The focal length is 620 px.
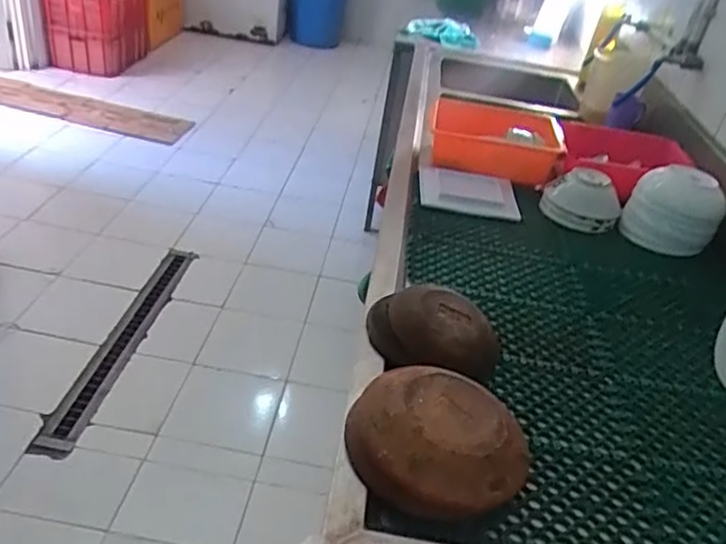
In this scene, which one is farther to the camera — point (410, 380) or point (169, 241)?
point (169, 241)

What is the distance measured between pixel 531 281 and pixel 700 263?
0.345m

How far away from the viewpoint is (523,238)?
46.88 inches

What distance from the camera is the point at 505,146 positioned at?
54.74 inches

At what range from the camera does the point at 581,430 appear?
2.637ft

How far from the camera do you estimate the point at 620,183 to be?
4.355 feet

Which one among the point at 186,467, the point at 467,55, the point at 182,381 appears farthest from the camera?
the point at 467,55

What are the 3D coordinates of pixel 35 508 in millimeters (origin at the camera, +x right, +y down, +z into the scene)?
(-773, 558, 1477)

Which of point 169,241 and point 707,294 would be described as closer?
point 707,294

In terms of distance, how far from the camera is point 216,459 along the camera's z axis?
1642 millimetres

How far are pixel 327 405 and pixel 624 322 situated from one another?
4.084ft

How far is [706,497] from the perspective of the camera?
0.736 m

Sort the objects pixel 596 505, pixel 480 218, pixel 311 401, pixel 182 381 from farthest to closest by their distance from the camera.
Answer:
pixel 311 401 > pixel 182 381 > pixel 480 218 > pixel 596 505

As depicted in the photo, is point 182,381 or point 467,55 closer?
point 182,381

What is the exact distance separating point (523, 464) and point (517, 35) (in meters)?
2.425

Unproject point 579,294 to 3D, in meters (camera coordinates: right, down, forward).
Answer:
(0.369, 0.039, 1.067)

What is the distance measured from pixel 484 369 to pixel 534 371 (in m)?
0.082

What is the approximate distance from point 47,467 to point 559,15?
2.517 meters

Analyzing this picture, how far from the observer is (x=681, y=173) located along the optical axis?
1.246 m

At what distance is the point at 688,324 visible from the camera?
100.9 centimetres

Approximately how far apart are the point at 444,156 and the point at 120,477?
1.128 metres

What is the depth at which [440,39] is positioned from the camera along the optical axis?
7.664 feet

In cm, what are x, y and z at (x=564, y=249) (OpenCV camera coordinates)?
(38.2, -4.2, 118.4)
